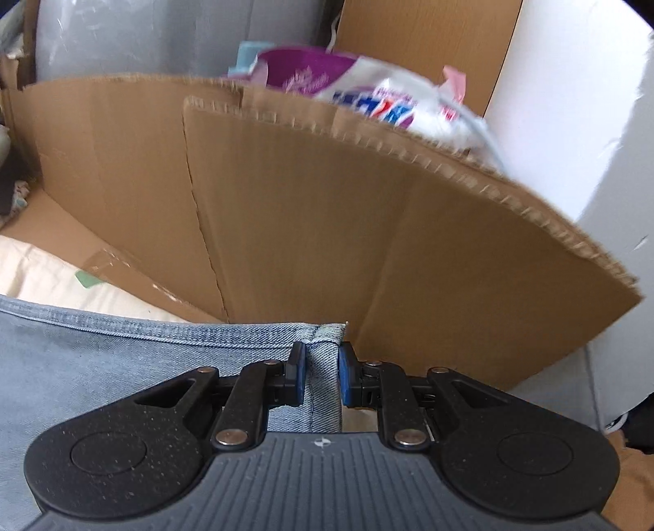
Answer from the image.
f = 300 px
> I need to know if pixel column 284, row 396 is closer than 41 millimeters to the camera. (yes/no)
No
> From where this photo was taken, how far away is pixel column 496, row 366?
Somewhere near 157 millimeters.
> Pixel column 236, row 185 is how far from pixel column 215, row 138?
I'd say 28 millimeters.
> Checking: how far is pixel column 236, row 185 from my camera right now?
Its depth is about 149 millimeters.
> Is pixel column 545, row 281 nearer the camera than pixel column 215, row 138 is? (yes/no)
Yes
